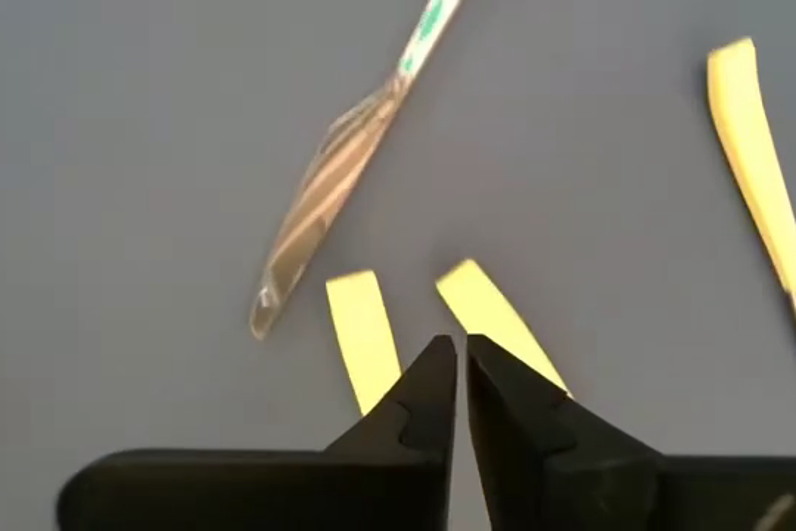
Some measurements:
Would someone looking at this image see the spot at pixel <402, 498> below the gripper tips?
Yes.
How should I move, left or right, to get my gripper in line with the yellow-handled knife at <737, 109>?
Right, that's it.
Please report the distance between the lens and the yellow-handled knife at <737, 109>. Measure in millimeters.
201mm from the camera.
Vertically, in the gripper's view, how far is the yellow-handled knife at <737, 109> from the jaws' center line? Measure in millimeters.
Looks like 51mm up.
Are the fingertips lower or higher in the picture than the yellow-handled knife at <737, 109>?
The fingertips are lower in the picture.
